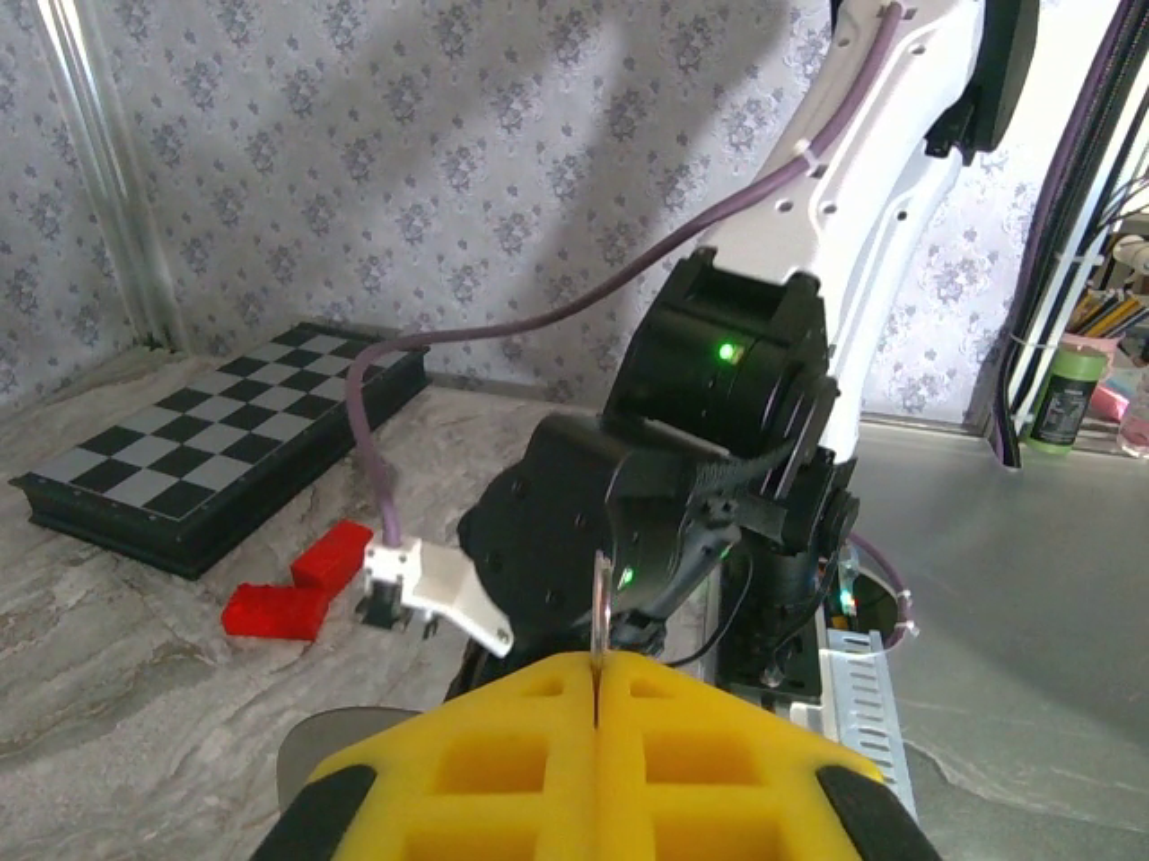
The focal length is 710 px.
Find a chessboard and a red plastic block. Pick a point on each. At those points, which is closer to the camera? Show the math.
Chessboard: at (182, 479), depth: about 57.2 cm
Red plastic block: at (329, 564), depth: about 51.6 cm
Compare the depths: 51.6 < 57.2
Closer to the camera: red plastic block
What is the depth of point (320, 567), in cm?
51.4
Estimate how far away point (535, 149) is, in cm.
72.6
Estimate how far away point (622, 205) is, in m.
0.74
